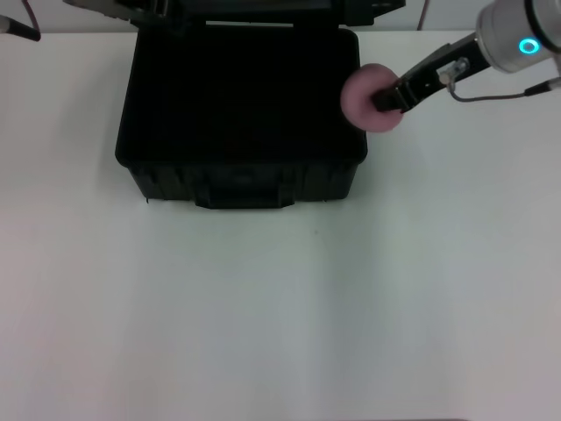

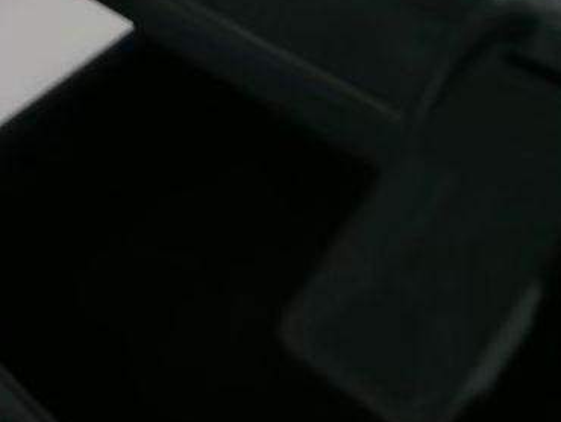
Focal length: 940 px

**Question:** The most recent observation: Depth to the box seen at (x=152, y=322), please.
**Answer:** Approximately 39 cm.

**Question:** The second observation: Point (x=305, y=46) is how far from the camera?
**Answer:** Approximately 15 cm.

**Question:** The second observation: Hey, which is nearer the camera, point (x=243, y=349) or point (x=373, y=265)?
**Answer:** Point (x=373, y=265).

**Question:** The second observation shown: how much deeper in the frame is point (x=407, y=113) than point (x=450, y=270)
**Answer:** Approximately 2 cm.

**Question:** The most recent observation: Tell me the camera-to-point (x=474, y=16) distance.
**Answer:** Approximately 14 cm.

